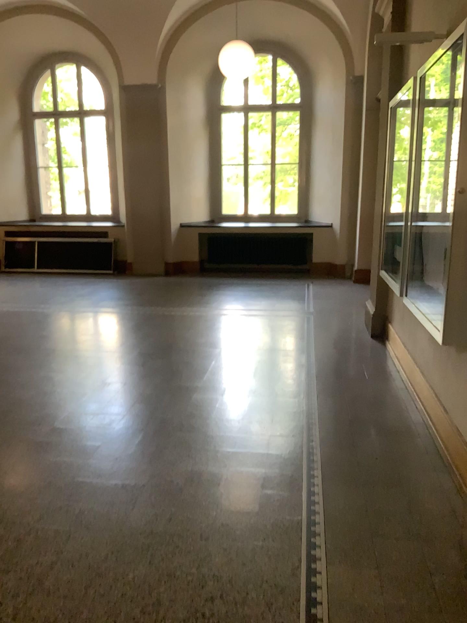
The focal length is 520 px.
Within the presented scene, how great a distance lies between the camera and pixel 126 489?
263 cm

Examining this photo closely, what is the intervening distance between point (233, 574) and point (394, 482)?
1044mm

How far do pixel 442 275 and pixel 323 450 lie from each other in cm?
122

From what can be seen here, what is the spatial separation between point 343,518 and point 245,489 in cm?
50

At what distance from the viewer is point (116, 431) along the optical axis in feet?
10.7

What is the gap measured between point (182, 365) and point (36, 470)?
1.78 metres

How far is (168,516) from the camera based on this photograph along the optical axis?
2402 millimetres

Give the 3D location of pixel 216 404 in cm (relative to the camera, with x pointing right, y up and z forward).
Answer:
(-11, -69, 363)

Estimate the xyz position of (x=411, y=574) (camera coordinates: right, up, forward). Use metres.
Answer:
(0.69, -1.04, 2.03)

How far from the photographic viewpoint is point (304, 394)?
12.5 ft

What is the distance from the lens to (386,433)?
3.17 metres

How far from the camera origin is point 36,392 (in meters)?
3.93

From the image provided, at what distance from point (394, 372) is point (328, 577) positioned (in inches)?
97.5

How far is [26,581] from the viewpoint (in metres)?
2.00

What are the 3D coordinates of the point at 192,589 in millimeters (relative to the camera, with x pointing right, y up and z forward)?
(-149, -1048, 1929)

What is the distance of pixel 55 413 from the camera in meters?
3.51

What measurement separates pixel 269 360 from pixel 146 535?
94.8 inches

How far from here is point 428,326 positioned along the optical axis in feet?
9.37
